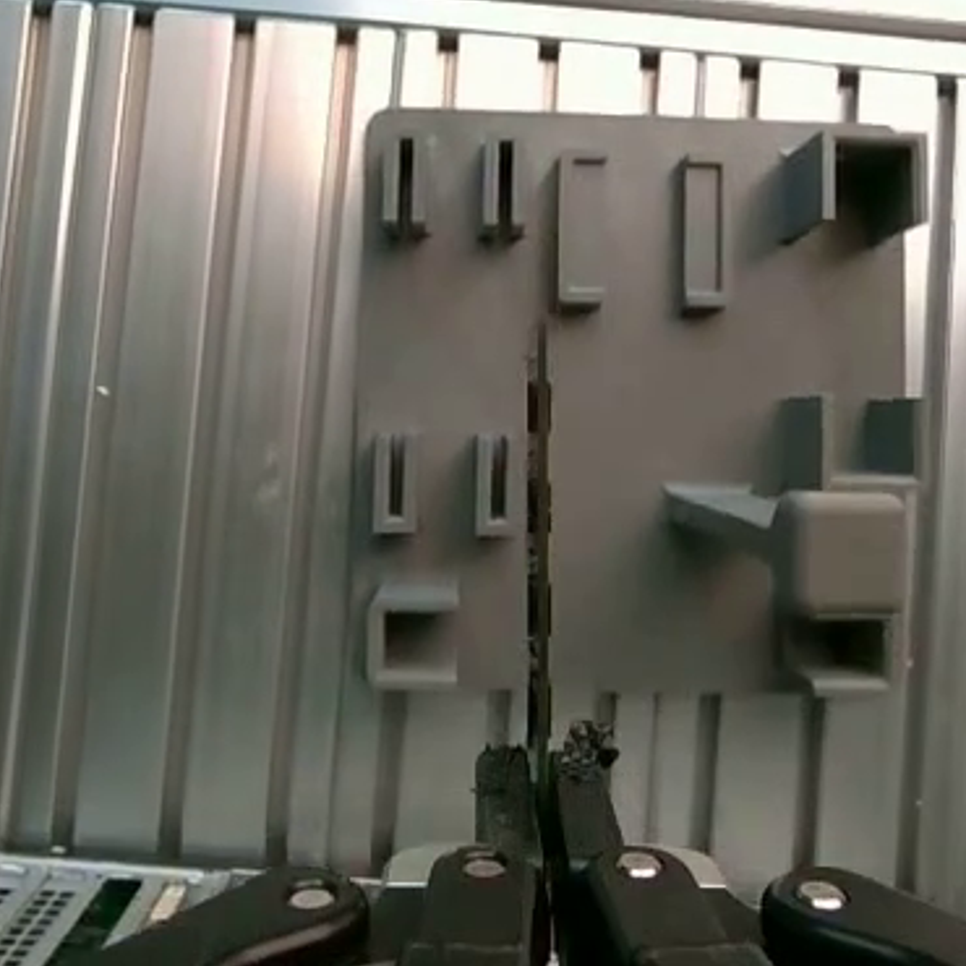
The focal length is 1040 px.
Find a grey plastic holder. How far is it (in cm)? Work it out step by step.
Pixel: (711, 267)
Opposite edges: (633, 690), (646, 119)
Span in the image = √((646 - 633)² + (690 - 119)²) = 571 px
Actual span ≈ 21.4 cm
Depth = focal length × actual span / span in the image = 1040 × 21.4 / 571 = 39.0 cm
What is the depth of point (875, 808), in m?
0.39
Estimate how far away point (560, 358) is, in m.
0.39
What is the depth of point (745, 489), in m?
0.39
